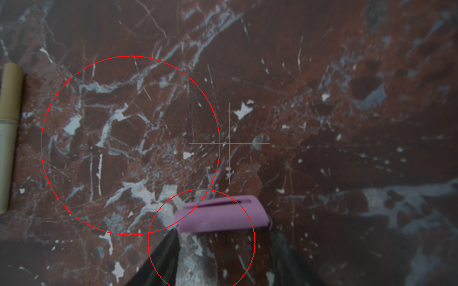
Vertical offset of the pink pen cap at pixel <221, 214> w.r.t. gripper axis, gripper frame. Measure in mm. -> 7 mm up relative to the gripper axis.
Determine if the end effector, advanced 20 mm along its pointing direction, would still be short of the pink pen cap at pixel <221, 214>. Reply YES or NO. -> NO
